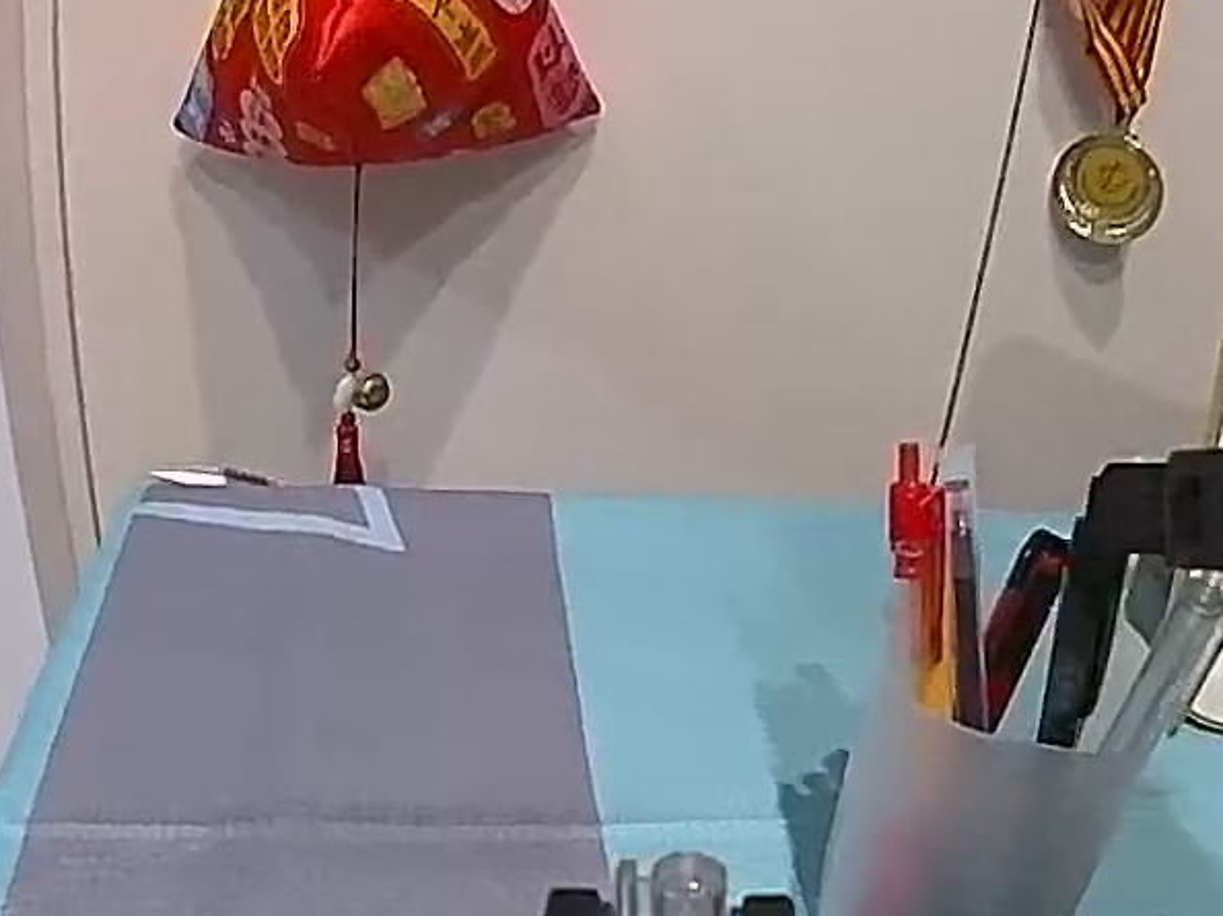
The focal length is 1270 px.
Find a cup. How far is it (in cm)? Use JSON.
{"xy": [960, 863], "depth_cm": 28.7}
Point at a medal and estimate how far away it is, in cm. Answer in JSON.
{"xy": [1108, 184], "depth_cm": 65.1}
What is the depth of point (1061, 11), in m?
0.60
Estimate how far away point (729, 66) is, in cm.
61.1
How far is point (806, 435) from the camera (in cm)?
74.3
